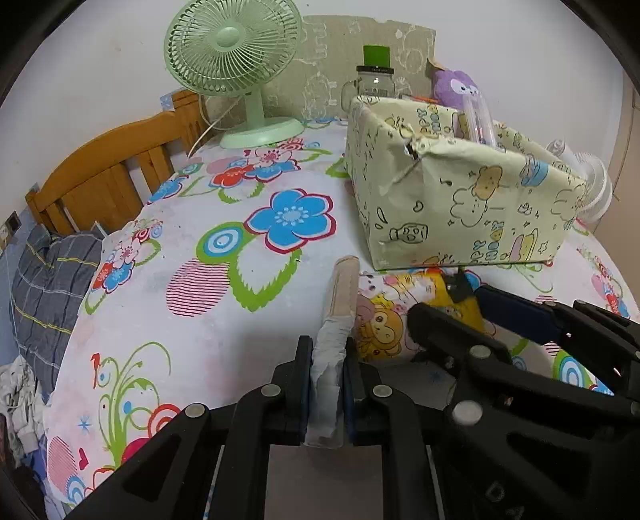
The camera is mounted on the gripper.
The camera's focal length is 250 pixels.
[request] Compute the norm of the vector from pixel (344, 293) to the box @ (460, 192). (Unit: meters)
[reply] 0.087
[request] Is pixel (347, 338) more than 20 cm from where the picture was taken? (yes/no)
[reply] no
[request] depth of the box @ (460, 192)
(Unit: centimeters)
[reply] 11.6
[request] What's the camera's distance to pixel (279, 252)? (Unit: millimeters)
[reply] 192
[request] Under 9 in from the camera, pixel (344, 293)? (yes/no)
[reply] yes
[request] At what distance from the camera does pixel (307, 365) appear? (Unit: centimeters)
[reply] 9.5
